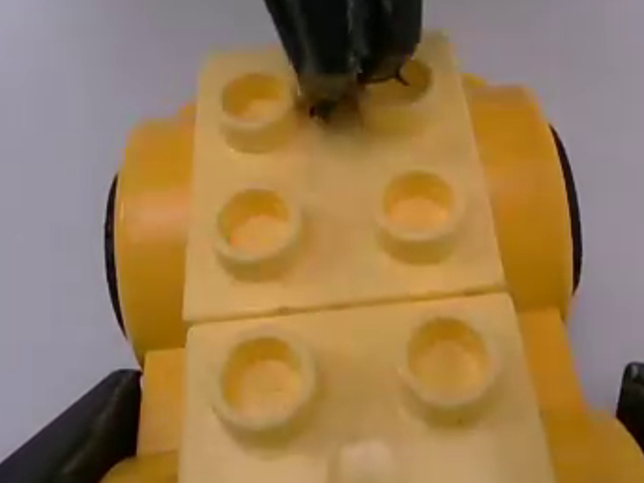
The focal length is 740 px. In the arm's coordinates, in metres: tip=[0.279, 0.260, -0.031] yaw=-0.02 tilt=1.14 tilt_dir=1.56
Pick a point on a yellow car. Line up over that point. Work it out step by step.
Yellow car: at (345, 248)
Going straight down, the gripper lands at: (387, 410)
Gap right in the picture ≈ -0.003 m
Gap up in the picture ≈ 0.007 m
Picture right, in the arm's axes = (cos(yaw), sin(yaw)) = (cos(-0.02), sin(-0.02)) = (1.000, -0.020)
Picture up, in the arm's axes = (-sin(yaw), cos(yaw)) = (0.020, 1.000)
Move = gap right * picture right + gap up * picture up = -0.003 * (1.000, -0.020) + 0.007 * (0.020, 1.000) = (-0.003, 0.007) m
Target = tip + move = (0.279, 0.260) + (-0.003, 0.007) = (0.276, 0.267) m
Distance to move = sqrt((-0.003)^2 + 0.007^2) = 0.008 m
Lined up already (within 0.02 m)? 0.008 < 0.02, so yes
